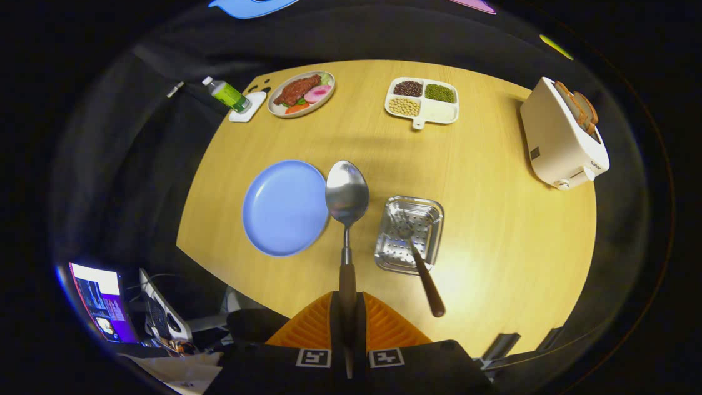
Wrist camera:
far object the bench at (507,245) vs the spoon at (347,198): The bench
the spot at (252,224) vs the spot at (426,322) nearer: The spot at (426,322)
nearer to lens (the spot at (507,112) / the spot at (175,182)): The spot at (507,112)
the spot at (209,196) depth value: 48.1 centimeters
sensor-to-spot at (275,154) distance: 44.8 centimeters
